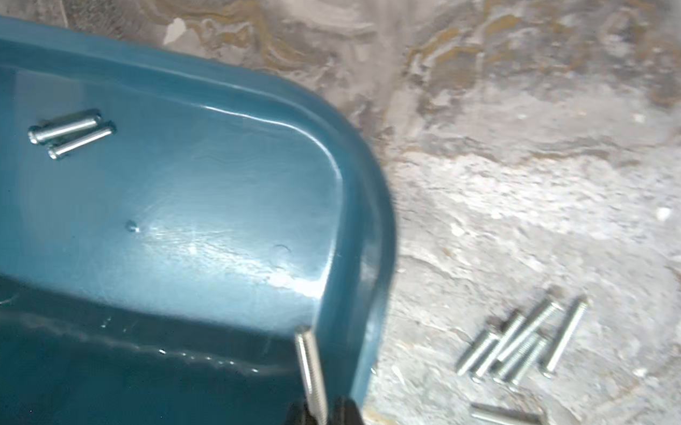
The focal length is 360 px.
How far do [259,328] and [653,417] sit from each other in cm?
22.8

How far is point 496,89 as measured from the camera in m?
0.162

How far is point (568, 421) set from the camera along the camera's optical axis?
8.46 inches

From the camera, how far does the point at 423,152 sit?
0.171 m

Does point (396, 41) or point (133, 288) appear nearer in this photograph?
point (396, 41)

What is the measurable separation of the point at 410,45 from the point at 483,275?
111 mm

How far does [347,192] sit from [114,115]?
0.373 ft

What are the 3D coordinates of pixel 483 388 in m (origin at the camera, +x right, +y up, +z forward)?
(0.081, -0.094, 0.209)

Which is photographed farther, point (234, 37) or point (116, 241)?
point (116, 241)

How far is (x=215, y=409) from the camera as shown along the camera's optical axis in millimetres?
176

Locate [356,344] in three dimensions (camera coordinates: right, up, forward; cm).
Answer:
(0.5, -4.4, 12.9)

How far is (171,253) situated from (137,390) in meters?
0.065

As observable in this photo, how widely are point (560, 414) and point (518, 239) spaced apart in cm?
10.8

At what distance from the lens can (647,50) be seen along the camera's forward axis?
0.157m

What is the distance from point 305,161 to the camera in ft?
0.559

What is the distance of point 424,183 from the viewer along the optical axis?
0.175 meters

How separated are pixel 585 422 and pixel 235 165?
0.238 metres

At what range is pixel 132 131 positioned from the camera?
167 mm

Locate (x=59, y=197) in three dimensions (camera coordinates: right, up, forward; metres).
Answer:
(-0.141, 0.007, 0.175)

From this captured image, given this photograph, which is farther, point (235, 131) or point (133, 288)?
point (133, 288)

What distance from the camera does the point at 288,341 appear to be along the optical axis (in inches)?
7.74
